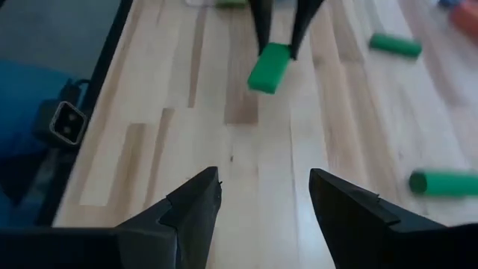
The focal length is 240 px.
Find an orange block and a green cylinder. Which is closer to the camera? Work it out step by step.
Orange block: pixel (464, 16), depth ≈ 39.5 cm
Green cylinder: pixel (447, 183), depth ≈ 26.0 cm
Comparison: 26.0 < 39.5
Closer to the camera: green cylinder
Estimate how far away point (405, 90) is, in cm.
35.2
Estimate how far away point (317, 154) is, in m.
0.307
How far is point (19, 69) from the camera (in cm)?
62.8
